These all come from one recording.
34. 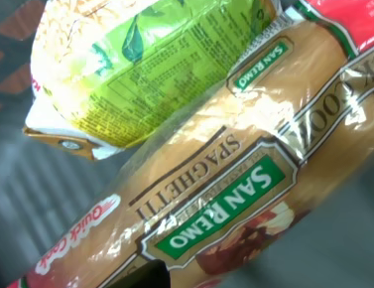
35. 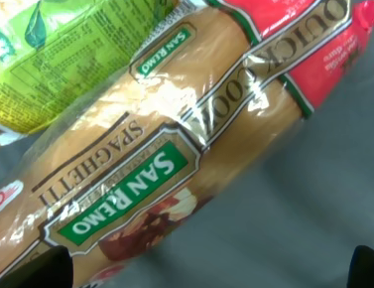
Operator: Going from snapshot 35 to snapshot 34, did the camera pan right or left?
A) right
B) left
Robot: B)
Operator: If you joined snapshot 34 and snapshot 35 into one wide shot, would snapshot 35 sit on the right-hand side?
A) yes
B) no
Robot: A)
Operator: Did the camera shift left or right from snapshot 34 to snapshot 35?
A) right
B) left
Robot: A)
